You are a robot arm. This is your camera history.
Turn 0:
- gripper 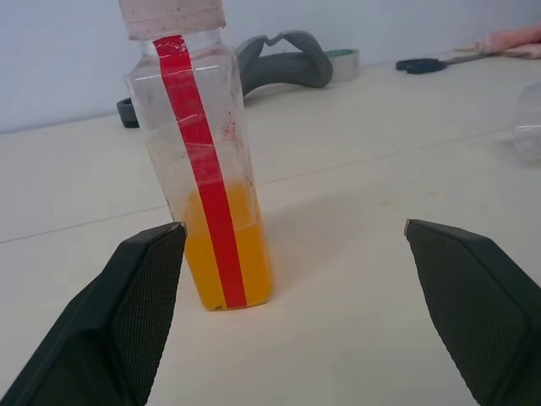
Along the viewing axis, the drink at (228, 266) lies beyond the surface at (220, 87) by 4.4 centimeters.
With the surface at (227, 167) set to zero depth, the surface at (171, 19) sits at -2.5 centimeters.
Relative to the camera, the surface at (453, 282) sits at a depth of 7.8 centimeters.
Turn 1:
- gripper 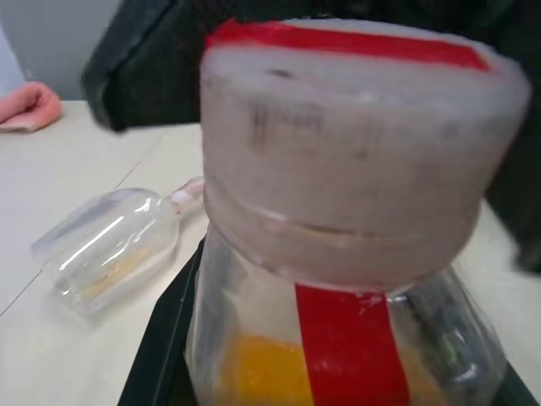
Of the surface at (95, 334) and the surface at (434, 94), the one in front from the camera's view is the surface at (434, 94).
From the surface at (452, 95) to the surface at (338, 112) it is 2.1 centimeters.
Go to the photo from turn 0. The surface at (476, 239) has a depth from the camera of 7.7 centimeters.
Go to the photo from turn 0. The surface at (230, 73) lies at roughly 13.0 centimeters from the camera.
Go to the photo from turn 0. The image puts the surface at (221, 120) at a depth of 13.7 centimeters.
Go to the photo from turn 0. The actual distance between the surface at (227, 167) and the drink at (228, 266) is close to 5.5 centimeters.
